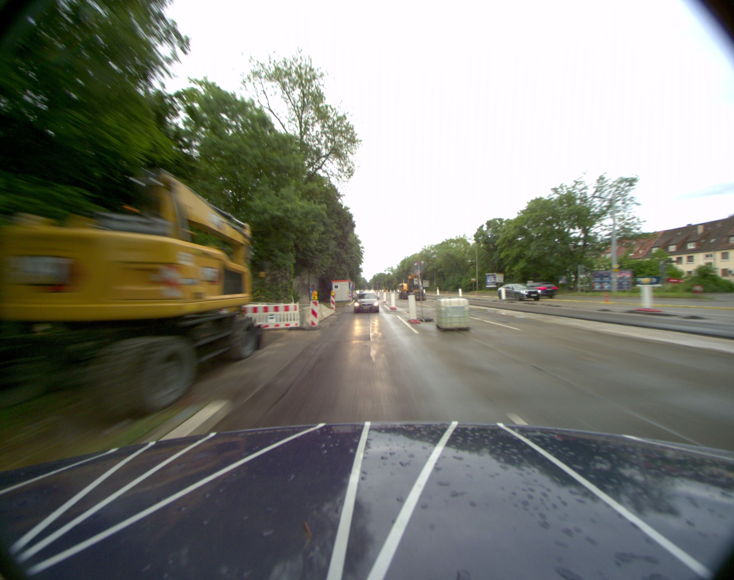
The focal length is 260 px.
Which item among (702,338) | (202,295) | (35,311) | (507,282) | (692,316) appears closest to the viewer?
(35,311)

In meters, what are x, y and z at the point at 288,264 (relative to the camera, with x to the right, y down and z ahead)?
(-5.01, -1.82, 16.23)

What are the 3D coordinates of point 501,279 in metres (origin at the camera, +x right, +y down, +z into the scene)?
(24.57, -2.39, 47.49)

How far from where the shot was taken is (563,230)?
35434 millimetres

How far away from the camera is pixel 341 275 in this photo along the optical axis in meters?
41.1

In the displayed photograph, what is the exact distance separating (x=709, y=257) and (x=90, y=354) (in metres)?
77.6

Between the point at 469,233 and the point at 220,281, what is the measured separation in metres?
69.2

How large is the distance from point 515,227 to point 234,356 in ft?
150

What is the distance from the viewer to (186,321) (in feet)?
13.6

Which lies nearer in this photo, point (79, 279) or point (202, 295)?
point (79, 279)

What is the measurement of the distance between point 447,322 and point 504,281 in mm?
44364

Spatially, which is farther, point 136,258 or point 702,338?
point 702,338

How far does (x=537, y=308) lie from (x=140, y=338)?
798 inches

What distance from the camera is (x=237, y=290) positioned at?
6025 mm

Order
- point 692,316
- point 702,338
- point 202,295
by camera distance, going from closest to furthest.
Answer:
point 202,295 → point 702,338 → point 692,316

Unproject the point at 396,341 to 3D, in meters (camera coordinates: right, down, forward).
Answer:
(0.92, 1.62, 8.53)

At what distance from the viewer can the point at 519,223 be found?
1593 inches

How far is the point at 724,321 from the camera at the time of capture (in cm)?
969

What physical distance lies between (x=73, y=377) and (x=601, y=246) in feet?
142

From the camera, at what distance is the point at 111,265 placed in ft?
11.1

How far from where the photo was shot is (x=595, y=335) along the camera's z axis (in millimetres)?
8607

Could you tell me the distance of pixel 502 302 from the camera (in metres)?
23.2

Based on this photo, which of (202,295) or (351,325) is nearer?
(202,295)
